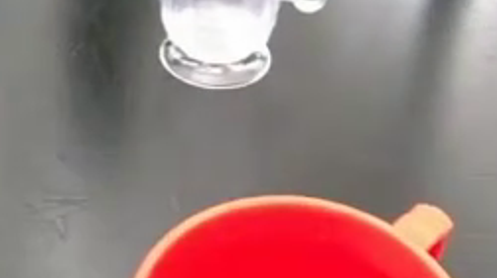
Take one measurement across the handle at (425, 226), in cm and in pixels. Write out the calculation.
Real size ≈ 1.4 cm
Edges: (405, 215), (447, 238)
Apparent size = sqrt((447 - 405)^2 + (238 - 215)^2) = 48 px
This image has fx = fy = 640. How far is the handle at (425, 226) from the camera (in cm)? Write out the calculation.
Distance = focal length * real size / apparent size = 640 * 1.4 / 48 = 18.7 cm
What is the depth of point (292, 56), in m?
0.394
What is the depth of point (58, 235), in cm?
28.4
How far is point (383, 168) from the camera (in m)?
0.330
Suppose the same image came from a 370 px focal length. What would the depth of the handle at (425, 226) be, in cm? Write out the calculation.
Distance = focal length * real size / apparent size = 370 * 1.4 / 48 = 10.8 cm
